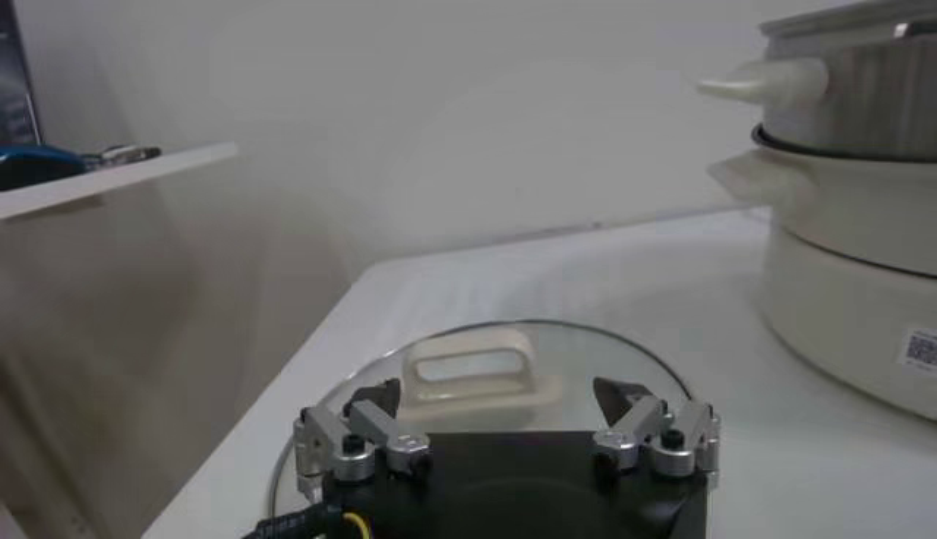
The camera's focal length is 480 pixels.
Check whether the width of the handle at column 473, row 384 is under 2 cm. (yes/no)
no
